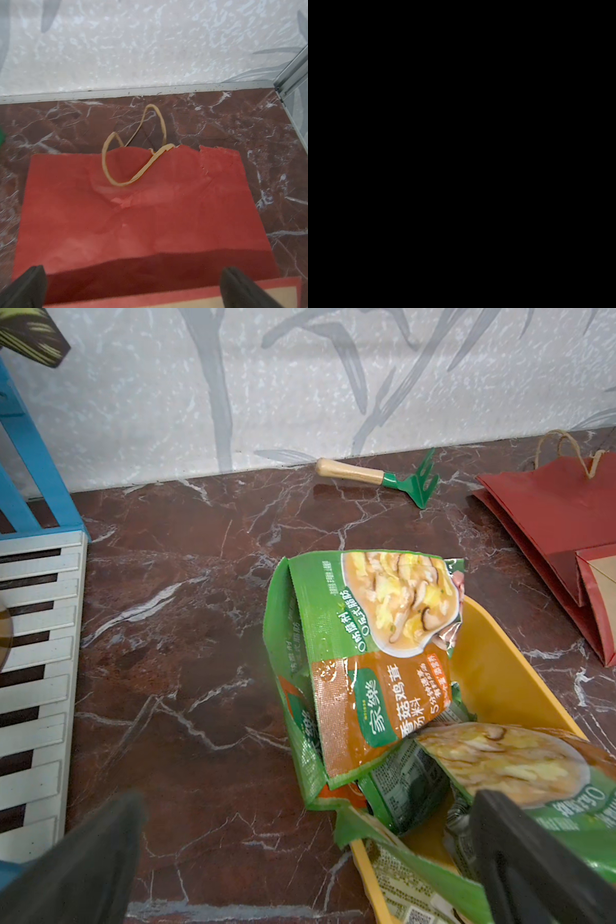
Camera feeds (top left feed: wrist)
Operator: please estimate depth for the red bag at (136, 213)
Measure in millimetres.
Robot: 249 mm
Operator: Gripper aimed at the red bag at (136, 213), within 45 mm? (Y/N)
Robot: N
